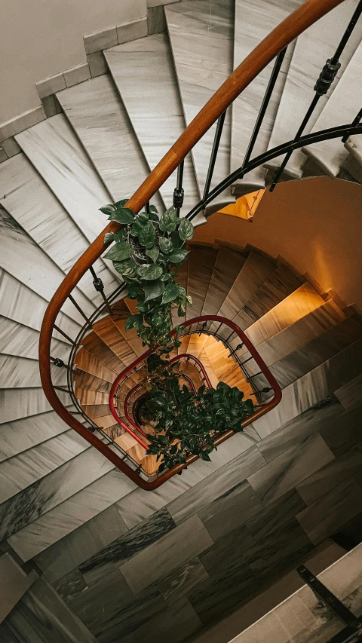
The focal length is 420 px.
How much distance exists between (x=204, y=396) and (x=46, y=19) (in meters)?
3.14

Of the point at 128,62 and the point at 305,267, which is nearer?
the point at 128,62

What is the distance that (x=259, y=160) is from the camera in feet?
8.98

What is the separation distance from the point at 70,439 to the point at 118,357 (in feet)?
5.51

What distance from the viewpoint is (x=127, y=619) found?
4227mm

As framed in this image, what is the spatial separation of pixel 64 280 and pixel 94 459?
2.46 m

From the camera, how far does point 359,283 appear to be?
4988 millimetres

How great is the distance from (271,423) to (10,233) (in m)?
3.17

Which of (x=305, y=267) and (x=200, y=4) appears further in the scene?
(x=305, y=267)

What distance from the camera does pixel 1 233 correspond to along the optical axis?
11.7 feet

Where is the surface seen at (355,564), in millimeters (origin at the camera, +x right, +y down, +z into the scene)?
(1025, 1426, 2475)

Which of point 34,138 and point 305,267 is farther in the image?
point 305,267

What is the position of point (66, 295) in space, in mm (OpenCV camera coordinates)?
(-730, -164, 2693)

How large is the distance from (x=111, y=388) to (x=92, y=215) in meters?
2.44

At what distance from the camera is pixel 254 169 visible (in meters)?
3.01

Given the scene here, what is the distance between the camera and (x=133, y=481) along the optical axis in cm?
416

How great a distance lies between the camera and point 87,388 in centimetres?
553

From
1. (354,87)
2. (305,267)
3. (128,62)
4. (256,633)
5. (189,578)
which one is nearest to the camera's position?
(256,633)

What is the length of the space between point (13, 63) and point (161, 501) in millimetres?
4160

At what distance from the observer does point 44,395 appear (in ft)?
12.9

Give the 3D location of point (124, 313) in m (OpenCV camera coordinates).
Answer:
(-0.79, -0.10, 5.82)

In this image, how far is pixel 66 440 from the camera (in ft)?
13.9

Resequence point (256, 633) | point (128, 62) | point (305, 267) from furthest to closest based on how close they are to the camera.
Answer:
point (305, 267)
point (128, 62)
point (256, 633)
